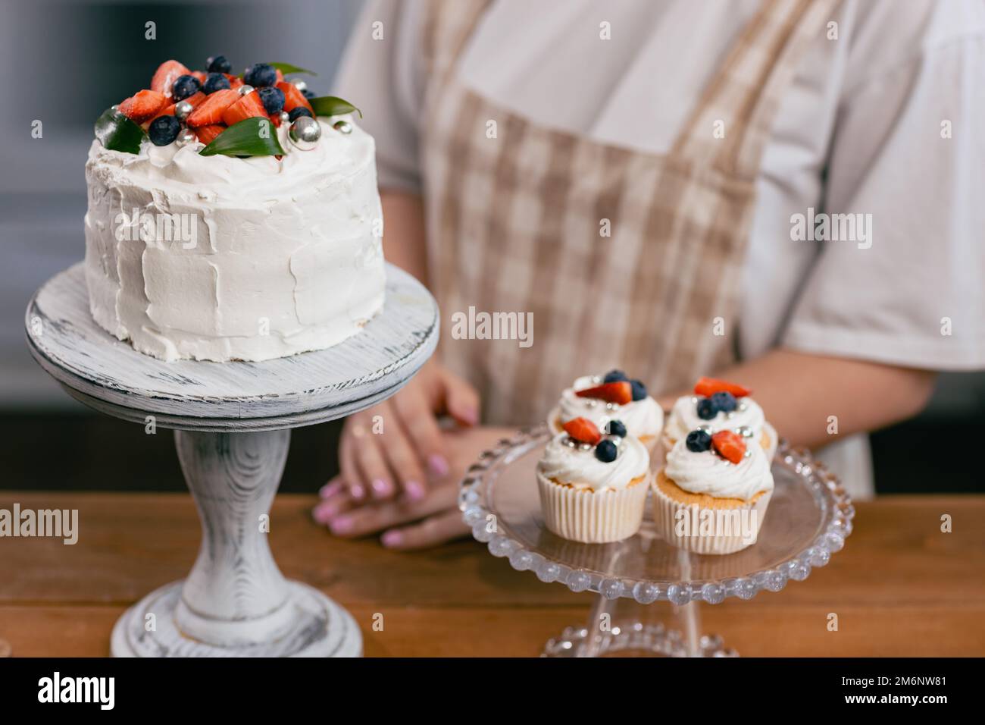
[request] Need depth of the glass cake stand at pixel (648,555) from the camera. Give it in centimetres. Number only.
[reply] 99.7
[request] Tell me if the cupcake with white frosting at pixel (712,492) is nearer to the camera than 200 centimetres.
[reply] Yep
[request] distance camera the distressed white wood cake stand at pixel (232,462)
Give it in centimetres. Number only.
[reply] 103.5
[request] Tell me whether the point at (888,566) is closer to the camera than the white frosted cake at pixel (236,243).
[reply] Nope
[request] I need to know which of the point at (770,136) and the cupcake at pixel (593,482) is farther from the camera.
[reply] point at (770,136)
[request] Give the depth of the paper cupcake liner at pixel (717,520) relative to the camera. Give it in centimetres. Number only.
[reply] 98.7
